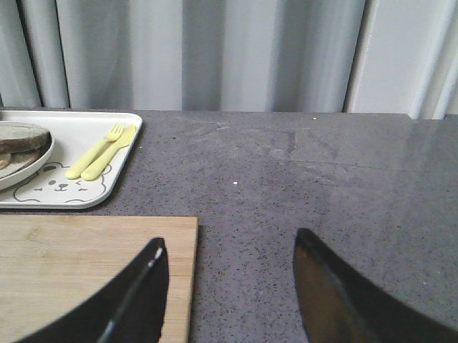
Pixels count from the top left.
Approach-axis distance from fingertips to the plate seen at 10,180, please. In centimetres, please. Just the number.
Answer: 30.7
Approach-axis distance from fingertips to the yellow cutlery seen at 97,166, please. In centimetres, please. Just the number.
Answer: 36.8
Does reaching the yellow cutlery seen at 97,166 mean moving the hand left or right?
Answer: left
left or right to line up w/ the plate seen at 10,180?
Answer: left
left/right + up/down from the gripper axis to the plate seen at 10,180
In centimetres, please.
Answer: left 27.5; down 10.4
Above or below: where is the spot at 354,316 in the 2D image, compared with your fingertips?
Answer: below
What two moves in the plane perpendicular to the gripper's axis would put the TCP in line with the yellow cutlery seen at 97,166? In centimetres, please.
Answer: left 18.9; down 10.8
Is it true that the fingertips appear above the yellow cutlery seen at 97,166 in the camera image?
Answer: no
